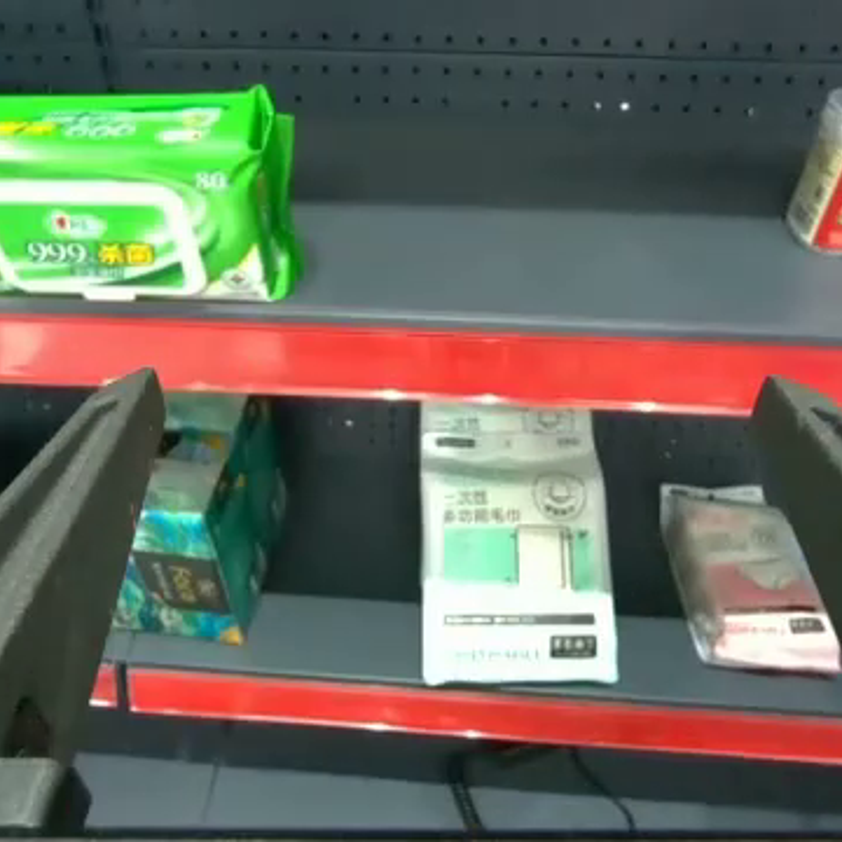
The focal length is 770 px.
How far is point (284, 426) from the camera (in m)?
0.856
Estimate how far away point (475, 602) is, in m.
0.717
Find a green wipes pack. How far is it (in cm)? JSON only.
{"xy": [104, 197], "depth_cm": 38.5}
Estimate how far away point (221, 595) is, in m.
0.733
